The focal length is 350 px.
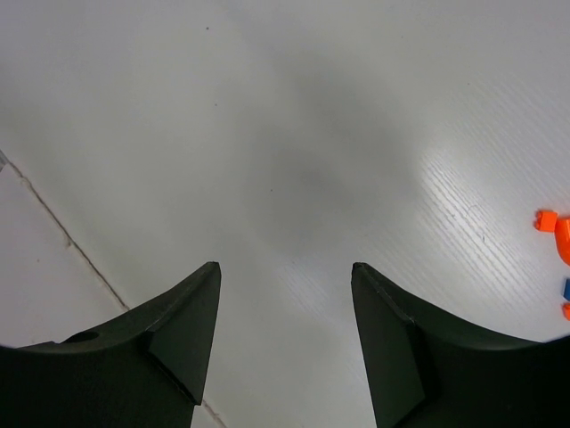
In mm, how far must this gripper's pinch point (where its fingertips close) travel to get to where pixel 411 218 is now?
188

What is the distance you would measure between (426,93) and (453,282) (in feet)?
0.527

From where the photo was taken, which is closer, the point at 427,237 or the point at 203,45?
the point at 427,237

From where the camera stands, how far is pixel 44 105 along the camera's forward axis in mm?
394

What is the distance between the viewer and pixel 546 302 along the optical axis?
283 millimetres

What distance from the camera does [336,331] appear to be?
0.339 metres

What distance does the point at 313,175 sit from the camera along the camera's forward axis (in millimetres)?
321

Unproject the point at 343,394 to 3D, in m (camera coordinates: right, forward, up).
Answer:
(0.052, 0.347, -0.176)

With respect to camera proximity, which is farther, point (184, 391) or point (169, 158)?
point (169, 158)

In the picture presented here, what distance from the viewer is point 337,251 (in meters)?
0.325

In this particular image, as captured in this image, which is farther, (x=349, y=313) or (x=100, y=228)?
(x=100, y=228)

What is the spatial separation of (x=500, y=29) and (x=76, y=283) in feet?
1.633

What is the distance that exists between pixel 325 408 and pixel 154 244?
0.249 m

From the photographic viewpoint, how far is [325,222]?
32.4 centimetres

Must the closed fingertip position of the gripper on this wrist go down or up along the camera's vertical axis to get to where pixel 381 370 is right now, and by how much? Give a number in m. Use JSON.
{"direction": "down", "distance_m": 0.025}

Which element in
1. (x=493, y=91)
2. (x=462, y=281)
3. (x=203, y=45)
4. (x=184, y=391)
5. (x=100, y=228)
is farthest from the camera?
(x=100, y=228)

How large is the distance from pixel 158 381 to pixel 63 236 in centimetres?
41.1

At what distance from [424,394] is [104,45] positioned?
0.423m

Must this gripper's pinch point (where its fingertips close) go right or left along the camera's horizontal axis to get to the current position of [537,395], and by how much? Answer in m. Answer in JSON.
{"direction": "right", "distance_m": 0.034}

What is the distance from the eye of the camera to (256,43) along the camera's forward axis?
31.6 cm

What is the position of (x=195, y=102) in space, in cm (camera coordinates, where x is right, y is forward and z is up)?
(-9.4, 34.2, 11.4)

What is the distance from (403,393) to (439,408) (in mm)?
18

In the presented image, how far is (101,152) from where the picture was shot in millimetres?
382

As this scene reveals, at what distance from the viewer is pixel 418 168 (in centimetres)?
29.4

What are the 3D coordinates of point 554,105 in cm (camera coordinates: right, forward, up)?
(19.8, 26.0, 8.5)

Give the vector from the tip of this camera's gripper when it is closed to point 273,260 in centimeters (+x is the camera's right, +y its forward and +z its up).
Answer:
(-1.4, 19.6, -2.0)

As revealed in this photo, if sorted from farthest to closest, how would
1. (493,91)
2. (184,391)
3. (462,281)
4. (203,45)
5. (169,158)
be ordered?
(169,158), (203,45), (462,281), (493,91), (184,391)
